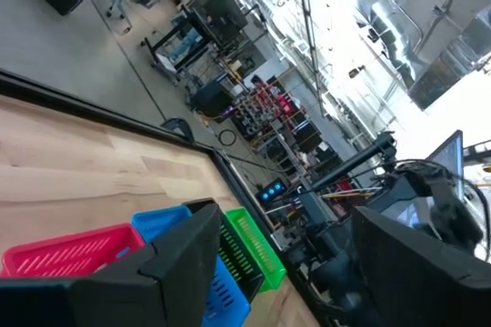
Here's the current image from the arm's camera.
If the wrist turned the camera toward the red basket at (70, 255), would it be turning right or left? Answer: left
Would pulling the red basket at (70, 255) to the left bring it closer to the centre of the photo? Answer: no
